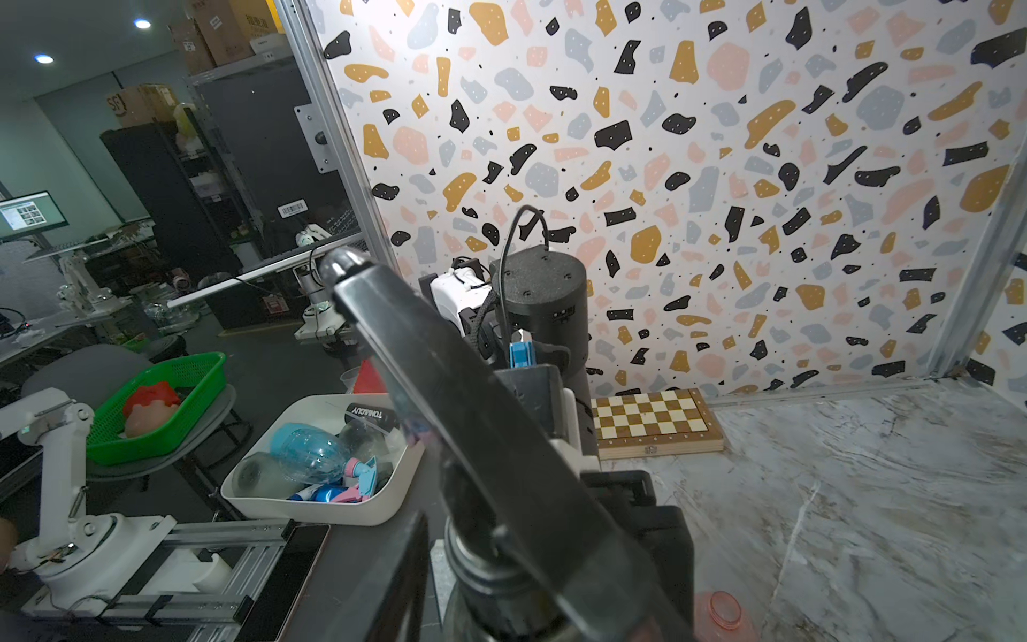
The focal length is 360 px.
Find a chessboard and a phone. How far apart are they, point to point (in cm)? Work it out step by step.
Chessboard: pixel (665, 422), depth: about 65.8 cm
Phone: pixel (265, 605), depth: about 54.9 cm
Difference across the image: about 69.8 cm
Depth difference = 65.8 - 54.9 = 10.9 cm
Straight-line distance = sqrt(difference across the image^2 + depth difference^2) = sqrt(69.8^2 + 10.9^2) = 70.6 cm
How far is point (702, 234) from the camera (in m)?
0.636
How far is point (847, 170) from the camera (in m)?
0.567
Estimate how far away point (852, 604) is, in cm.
42.4
